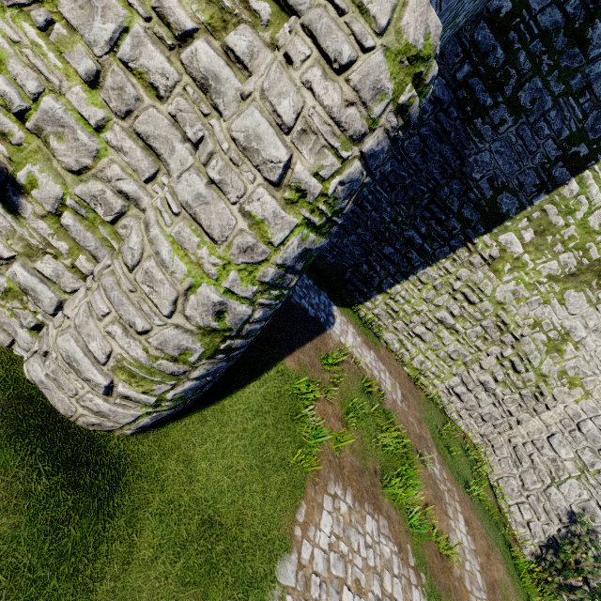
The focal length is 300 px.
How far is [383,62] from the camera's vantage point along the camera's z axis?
8.27ft

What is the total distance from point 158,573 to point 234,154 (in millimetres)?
4600

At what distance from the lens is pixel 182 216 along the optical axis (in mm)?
2898

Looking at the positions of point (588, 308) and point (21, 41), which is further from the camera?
point (588, 308)

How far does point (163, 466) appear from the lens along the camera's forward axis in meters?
4.29

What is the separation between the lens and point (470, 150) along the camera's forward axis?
1026 centimetres

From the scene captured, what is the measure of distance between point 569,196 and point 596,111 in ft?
8.26

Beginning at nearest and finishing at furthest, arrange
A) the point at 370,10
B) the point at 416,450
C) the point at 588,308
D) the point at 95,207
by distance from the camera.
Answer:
the point at 370,10 < the point at 95,207 < the point at 416,450 < the point at 588,308

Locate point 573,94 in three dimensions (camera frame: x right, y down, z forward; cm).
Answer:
(835, -631, 920)

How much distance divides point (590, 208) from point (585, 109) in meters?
3.21

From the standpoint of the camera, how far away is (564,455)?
12.5 metres

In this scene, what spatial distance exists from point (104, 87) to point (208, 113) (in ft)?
3.27

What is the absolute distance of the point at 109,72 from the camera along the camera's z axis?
2773 mm

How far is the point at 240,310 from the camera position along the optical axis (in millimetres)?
3273

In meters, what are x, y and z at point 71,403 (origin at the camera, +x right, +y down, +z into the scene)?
(-2.76, 1.24, 3.63)

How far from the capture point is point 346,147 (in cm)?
279

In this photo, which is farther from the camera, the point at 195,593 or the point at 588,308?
the point at 588,308

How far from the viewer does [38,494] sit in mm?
2961

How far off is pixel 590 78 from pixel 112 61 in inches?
507

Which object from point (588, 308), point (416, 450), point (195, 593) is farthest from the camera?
point (588, 308)

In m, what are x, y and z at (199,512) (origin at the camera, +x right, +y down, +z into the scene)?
(-1.39, 2.92, 4.15)

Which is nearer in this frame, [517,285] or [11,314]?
[11,314]

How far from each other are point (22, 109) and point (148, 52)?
4.51 ft
